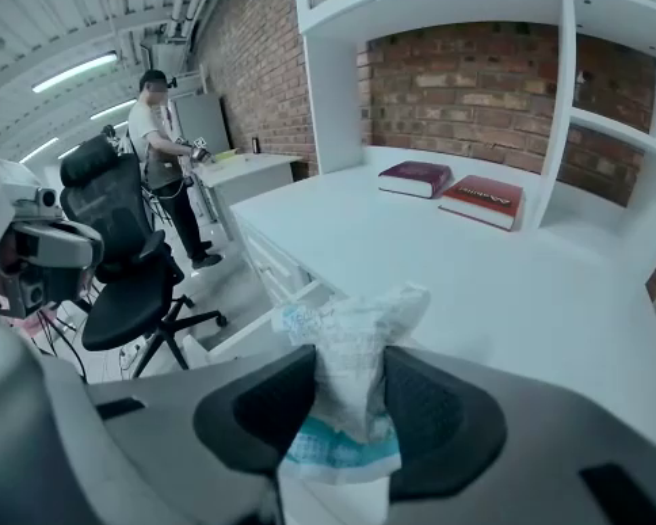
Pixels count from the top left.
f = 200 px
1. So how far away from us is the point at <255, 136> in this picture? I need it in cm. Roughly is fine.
About 165 centimetres from the camera.
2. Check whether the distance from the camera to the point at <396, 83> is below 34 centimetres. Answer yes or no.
No.
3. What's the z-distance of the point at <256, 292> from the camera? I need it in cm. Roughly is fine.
Maybe 140 centimetres.
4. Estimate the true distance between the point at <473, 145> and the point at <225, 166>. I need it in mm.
Just about 1524 millimetres.
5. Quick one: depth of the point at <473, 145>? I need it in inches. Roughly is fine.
About 20 inches.
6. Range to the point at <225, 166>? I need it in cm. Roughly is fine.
The camera is 133 centimetres from the point at <225, 166>.
